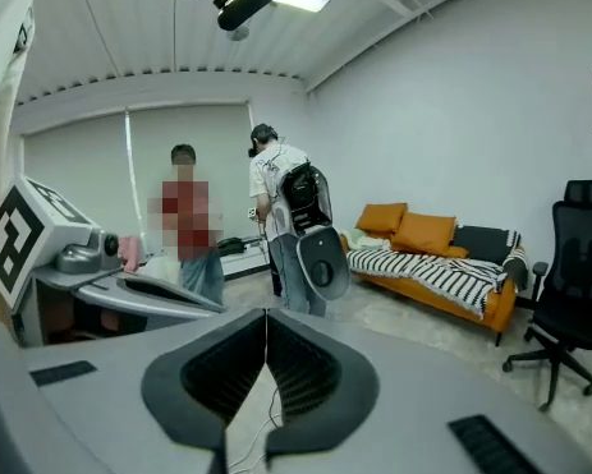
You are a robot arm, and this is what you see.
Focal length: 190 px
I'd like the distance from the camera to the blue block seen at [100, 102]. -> I don't see the blue block anywhere in the frame.
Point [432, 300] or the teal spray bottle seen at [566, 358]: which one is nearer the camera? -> No teal spray bottle in view, so I can't say.
